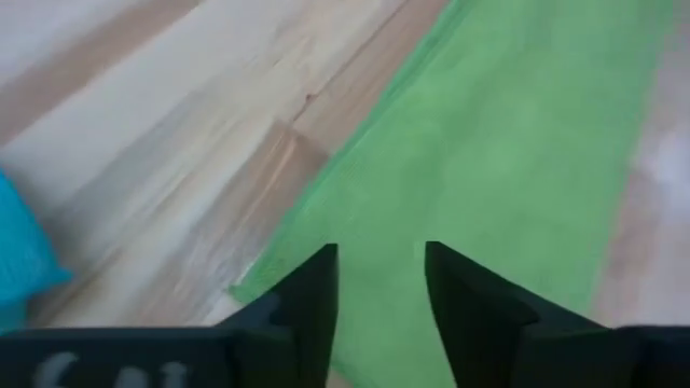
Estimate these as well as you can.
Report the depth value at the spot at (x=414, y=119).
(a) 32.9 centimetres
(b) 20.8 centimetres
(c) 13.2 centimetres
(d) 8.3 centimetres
b
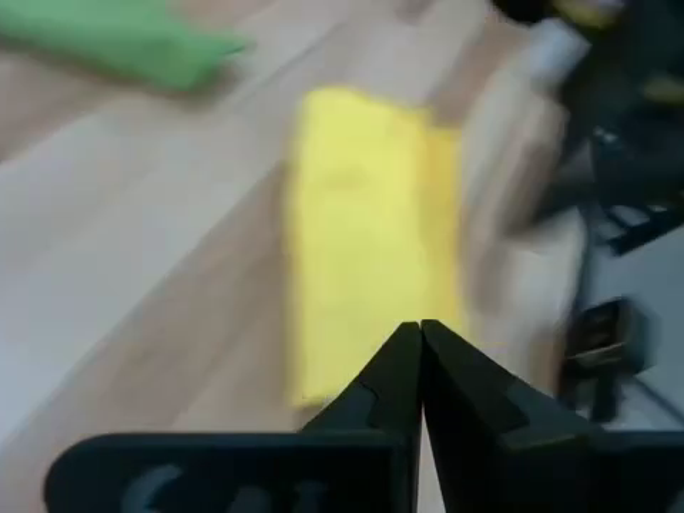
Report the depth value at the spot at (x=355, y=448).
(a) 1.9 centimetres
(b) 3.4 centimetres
b
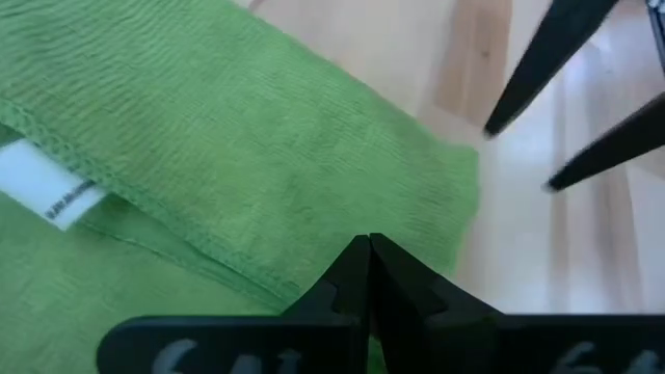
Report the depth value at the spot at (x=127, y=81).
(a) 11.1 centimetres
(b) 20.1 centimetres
a
